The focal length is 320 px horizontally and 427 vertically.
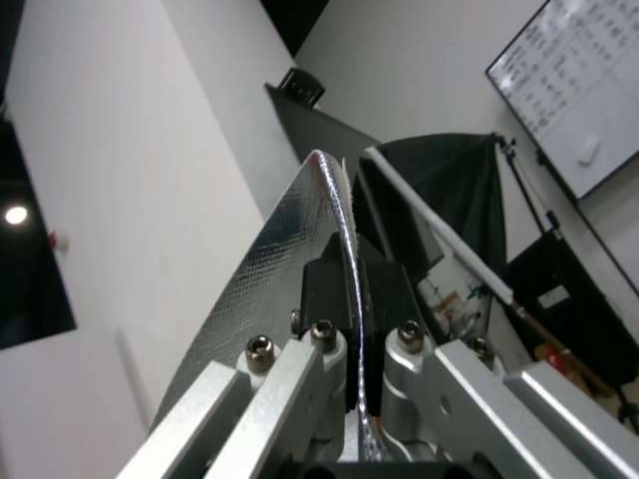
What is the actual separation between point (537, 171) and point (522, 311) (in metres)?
0.769

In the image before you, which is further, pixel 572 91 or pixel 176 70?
pixel 572 91

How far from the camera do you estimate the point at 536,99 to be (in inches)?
82.38

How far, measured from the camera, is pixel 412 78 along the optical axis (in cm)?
264.2

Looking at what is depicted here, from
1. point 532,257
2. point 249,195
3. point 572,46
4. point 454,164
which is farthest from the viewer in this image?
point 532,257

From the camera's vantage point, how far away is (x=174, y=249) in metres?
1.241

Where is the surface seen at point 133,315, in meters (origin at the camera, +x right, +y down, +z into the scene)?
(-0.814, 0.245, 1.397)

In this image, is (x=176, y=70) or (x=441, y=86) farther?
(x=441, y=86)

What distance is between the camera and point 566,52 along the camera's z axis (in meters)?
1.991

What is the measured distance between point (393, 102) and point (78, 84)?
7.092ft

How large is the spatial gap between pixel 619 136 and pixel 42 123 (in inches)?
130.04

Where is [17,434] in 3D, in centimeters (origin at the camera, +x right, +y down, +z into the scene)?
(-95.8, 46.0, 101.9)

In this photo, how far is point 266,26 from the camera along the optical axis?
199.0cm

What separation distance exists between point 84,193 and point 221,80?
885 mm

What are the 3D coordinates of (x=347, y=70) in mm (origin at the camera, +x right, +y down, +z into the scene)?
(239, -1152, 2930)

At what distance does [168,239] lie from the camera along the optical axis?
4.132ft

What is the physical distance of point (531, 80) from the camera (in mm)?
2096

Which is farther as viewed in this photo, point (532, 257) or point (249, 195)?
point (532, 257)

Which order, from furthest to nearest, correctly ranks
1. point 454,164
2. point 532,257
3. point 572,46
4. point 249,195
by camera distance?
point 532,257
point 572,46
point 454,164
point 249,195

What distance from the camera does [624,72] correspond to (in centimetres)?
187.1

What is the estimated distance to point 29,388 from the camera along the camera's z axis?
109.1 centimetres

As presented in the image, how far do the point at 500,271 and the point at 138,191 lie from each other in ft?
4.693

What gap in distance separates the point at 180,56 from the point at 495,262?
1.261m
